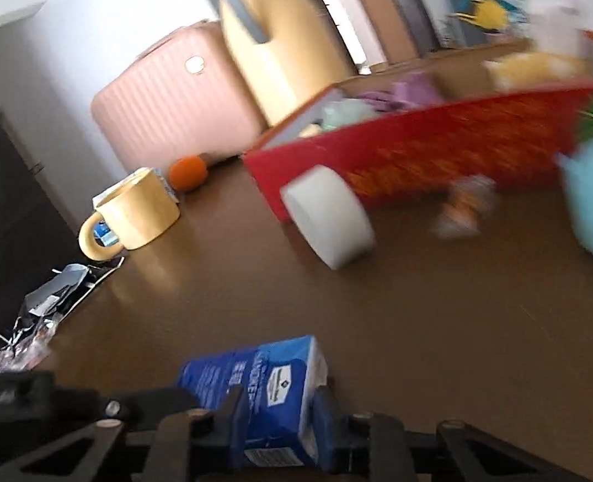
### Please tell me the depth of the yellow mug seen at (136, 217) as seen from the camera.
(1) 35.9 inches (2) 20.1 inches (3) 6.3 inches (4) 11.3 inches
(2) 20.1 inches

### The orange ball seen at (188, 173) — depth?
(1) 51.1 inches (2) 104.8 inches (3) 24.9 inches (4) 215.0 inches
(3) 24.9 inches

### How far back from the lens is the blue tissue pack seen at (263, 383)?
(1) 3.7 inches (2) 2.3 inches (3) 1.5 inches (4) 5.8 inches
(4) 5.8 inches

### Is point (106, 185) set back farther from the camera than the yellow jug seen at (279, 41)?
(1) Yes (2) No
(1) Yes

### Which has more distance from the camera: point (491, 284) or the pink suitcase seen at (169, 107)?
(1) the pink suitcase seen at (169, 107) (2) point (491, 284)
(1) the pink suitcase seen at (169, 107)

